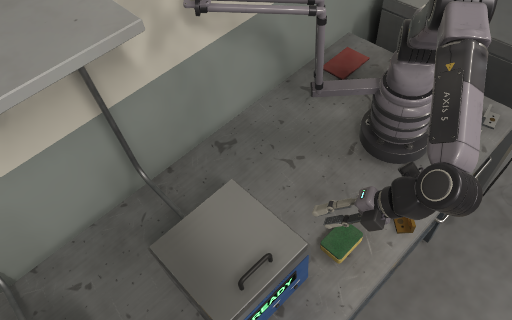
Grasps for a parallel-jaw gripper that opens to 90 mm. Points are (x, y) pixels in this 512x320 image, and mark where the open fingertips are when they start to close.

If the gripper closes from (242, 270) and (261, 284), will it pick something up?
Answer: Yes

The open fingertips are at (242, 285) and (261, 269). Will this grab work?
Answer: No

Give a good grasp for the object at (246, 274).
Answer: [[248, 262], [265, 283]]

